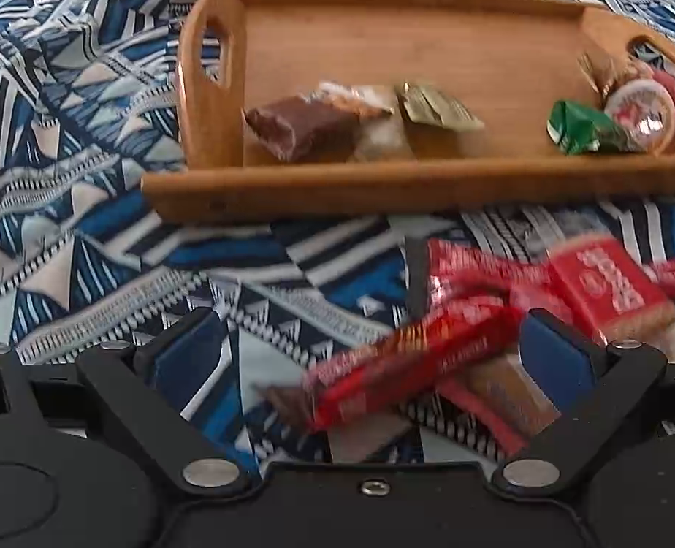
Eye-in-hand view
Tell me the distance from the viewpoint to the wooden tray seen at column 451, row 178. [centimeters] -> 23.5 centimeters.
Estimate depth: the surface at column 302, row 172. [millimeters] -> 226 millimeters.
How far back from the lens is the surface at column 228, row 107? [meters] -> 0.271 meters.
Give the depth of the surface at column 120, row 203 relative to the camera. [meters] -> 0.233 meters.
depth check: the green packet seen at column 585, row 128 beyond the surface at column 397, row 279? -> Yes.
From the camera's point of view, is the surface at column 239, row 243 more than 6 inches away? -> Yes.
